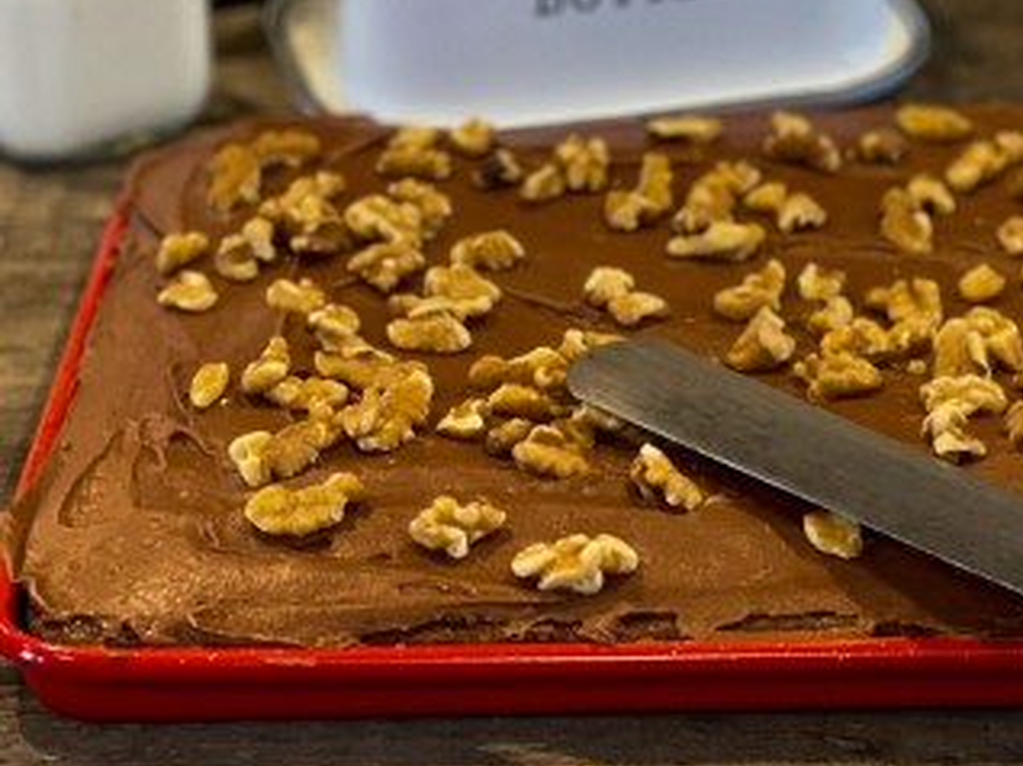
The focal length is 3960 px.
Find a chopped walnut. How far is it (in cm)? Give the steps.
Pixel: (577, 561)
Edges: (513, 568), (635, 558)
Apparent size = √((635 − 513)² + (568 − 558)²) = 122 px
True size ≈ 2.9 cm
Distance = focal length × true size / apparent size = 3960 × 2.9 / 122 = 94.1 cm
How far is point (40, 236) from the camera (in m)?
1.122
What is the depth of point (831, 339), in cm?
102.8
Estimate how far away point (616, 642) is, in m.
0.939
